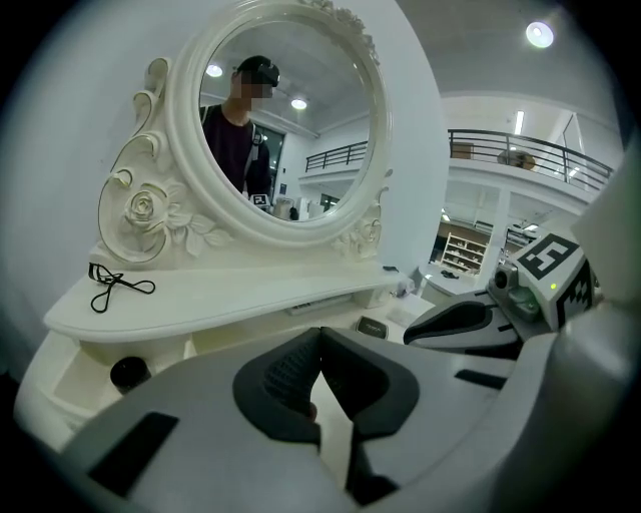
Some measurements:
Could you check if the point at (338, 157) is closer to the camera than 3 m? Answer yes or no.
No

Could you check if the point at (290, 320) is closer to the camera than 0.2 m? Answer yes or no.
No

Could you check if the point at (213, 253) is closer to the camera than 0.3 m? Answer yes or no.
Yes

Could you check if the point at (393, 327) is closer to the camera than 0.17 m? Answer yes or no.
No

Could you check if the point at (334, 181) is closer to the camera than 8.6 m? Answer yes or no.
Yes

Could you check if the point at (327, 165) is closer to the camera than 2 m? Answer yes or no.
No

